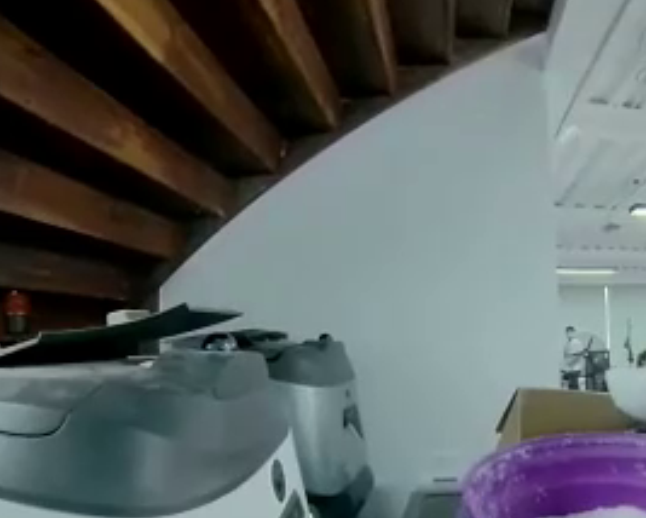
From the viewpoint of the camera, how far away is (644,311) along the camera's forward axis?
335.2 centimetres

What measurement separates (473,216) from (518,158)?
32.6 cm

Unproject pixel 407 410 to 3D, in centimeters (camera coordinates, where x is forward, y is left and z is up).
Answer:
(129.6, -28.7, -56.6)

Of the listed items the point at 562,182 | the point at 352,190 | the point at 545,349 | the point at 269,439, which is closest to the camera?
the point at 269,439

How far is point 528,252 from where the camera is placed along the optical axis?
4.195 feet

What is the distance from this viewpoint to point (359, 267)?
1.440 meters

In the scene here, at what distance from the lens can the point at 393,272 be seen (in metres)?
1.401

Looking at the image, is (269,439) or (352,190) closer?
(269,439)

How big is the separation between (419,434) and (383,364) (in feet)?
1.007

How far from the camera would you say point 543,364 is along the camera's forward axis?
1.181m

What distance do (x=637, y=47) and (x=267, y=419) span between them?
2.174m

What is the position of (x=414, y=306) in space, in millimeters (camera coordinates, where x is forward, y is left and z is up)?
(1356, -332, -172)

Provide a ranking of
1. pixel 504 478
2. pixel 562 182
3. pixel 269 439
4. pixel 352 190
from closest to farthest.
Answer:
pixel 504 478 < pixel 269 439 < pixel 352 190 < pixel 562 182

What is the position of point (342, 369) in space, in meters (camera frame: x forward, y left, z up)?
(1.073, -0.044, -0.316)

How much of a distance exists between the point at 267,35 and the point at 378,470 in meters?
1.475

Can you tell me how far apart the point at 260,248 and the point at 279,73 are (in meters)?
0.643

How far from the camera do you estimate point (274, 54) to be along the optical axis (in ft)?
3.693

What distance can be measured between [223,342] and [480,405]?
1.113m

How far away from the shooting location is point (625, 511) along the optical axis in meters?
0.144

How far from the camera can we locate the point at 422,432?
4.153 ft

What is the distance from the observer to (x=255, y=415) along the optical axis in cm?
42.9

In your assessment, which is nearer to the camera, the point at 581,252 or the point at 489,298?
the point at 489,298

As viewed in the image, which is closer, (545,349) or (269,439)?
(269,439)
